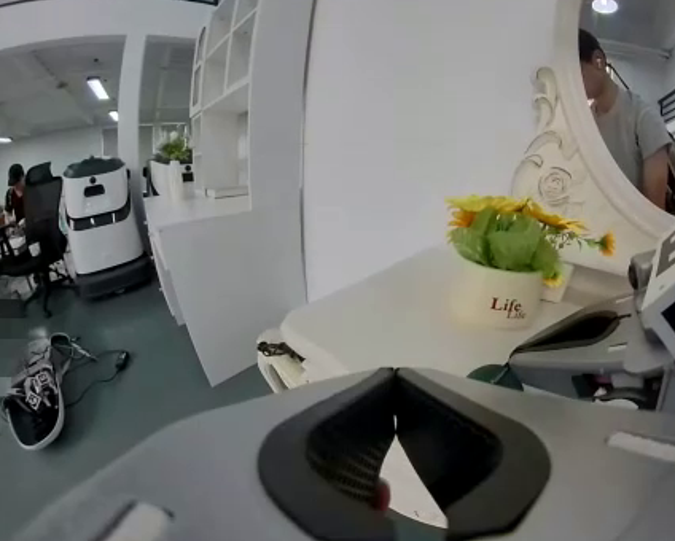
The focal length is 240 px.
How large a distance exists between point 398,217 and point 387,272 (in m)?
0.343

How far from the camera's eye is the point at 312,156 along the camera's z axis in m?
0.948

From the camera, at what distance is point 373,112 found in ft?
2.148

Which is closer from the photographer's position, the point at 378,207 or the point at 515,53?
the point at 515,53

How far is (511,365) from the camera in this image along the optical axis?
0.493 ft

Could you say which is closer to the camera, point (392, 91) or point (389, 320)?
point (389, 320)

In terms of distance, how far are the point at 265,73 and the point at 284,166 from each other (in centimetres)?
37.5

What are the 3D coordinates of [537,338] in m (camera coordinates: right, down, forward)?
(0.161, 0.060, 0.152)

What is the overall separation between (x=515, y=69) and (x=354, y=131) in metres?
0.533

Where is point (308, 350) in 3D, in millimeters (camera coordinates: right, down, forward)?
(-33, 85, 254)

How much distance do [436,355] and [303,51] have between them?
119.0 centimetres

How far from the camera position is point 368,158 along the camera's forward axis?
72.0 centimetres

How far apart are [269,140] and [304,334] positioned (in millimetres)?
880

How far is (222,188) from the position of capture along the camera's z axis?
1.268 metres

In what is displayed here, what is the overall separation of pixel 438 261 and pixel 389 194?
333 mm

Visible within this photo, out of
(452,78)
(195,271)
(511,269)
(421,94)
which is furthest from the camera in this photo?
(195,271)

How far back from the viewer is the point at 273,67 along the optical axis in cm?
76.5

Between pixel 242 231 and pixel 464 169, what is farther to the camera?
pixel 242 231

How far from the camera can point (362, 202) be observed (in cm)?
79.5

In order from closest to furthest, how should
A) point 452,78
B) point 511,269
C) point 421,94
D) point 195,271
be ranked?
1. point 511,269
2. point 452,78
3. point 421,94
4. point 195,271

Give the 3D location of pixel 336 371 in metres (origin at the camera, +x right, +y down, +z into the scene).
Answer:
(-0.003, 0.097, 0.225)

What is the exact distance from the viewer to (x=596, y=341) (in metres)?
0.099

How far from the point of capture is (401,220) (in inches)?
26.93
